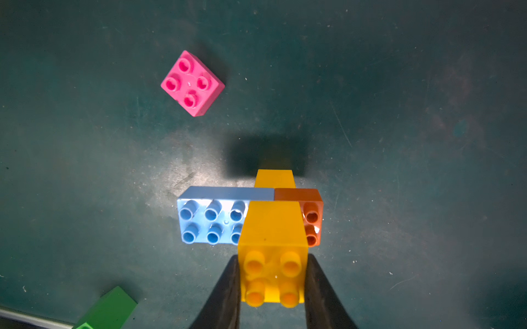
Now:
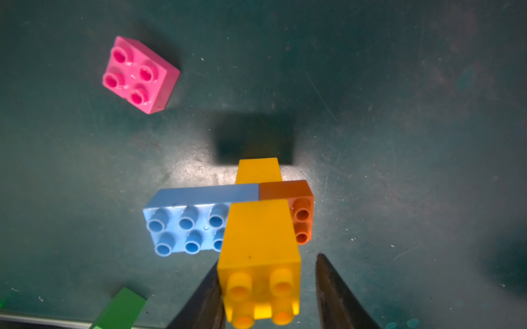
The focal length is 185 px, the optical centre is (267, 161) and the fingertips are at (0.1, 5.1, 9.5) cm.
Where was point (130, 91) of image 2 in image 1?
[185, 95]
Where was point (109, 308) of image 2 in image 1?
[97, 307]
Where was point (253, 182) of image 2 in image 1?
[270, 187]
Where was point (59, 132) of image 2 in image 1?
[102, 121]
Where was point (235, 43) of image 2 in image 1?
[276, 70]
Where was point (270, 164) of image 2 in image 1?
[286, 174]
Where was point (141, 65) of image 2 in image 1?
[199, 75]
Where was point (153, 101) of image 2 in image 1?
[201, 106]
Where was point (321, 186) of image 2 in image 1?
[331, 205]
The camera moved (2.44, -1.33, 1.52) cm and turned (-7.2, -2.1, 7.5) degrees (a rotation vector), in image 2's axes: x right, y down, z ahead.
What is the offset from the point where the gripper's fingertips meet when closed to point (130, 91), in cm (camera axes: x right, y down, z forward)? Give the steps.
Match in image 1: (185, 95)
Lens distortion: small
Without the rotation = (185, 95) rotated by (7.2, 2.1, -7.5) degrees = (179, 80)
Parallax in x = 179 - 130 = 49 px
Pixels from centre = 179 - 267 = -88 px
Depth = (focal length * move right - pixels from centre * move ahead) / parallax = (185 * 2.44 - (-88) * 1.52) / 49 = (451.4 - (-133.76)) / 49 = 585.16 / 49 = 11.9 cm
Right of the camera: about -8.8 cm
Down from the camera: about -4.2 cm
From the fingertips = (right, down, depth) - fingertips = (-8.8, -4.2, 11.9) - (0.1, 5.1, 9.5) = (-8.9, -9.3, 2.4) cm
Between the fingers? no
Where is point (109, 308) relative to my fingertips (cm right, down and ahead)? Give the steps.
Match in image 1: (97, 307)
Lens distortion: small
Without the rotation = (97, 307) rotated by (7.2, 2.1, -7.5) degrees = (140, 287)
Parallax in x = 140 - 109 = 31 px
Pixels from centre = 140 - 267 = -127 px
Depth = (focal length * move right - pixels from centre * move ahead) / parallax = (185 * 2.44 - (-127) * 1.52) / 31 = (451.4 - (-193.04)) / 31 = 644.44 / 31 = 20.8 cm
Right of the camera: about -17.9 cm
Down from the camera: about 15.4 cm
From the fingertips = (right, down, depth) - fingertips = (-17.9, 15.4, 20.8) - (0.1, 5.1, 9.5) = (-18.0, 10.3, 11.3) cm
Between the fingers? no
